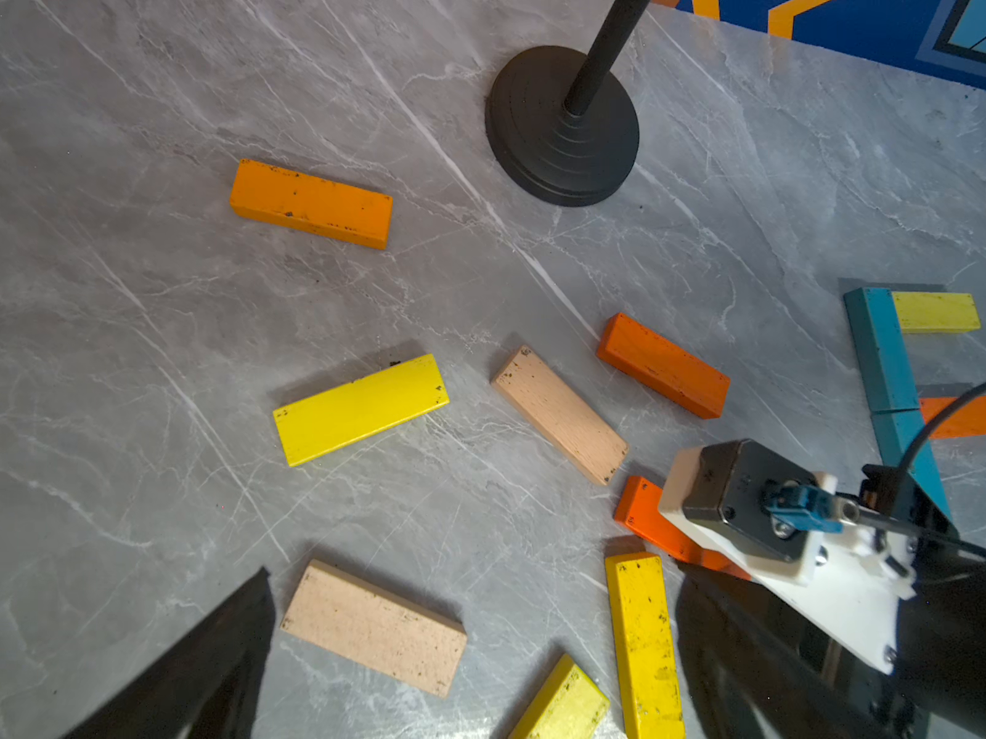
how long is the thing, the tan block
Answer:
3.5 inches
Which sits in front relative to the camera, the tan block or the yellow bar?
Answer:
The tan block
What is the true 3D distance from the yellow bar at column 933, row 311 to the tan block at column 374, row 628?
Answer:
18.4 inches
